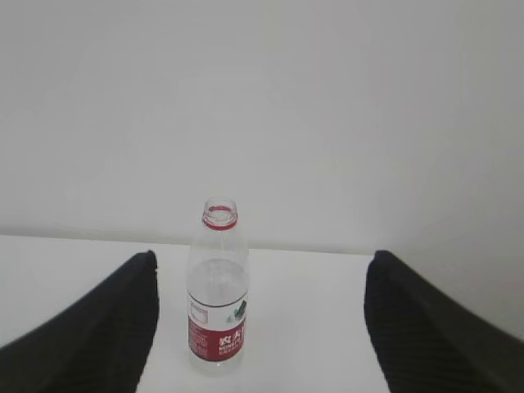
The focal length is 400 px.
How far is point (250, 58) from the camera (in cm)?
49.4
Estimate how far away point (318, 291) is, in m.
0.572
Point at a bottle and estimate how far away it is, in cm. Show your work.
Pixel: (219, 286)
Edges: (187, 285), (248, 285)
Apparent size = 248 - 187 = 61 px
Actual size ≈ 6.0 cm
Distance from the camera = focal length · actual size / apparent size = 400 · 6.0 / 61 = 39.3 cm
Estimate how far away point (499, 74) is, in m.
0.500
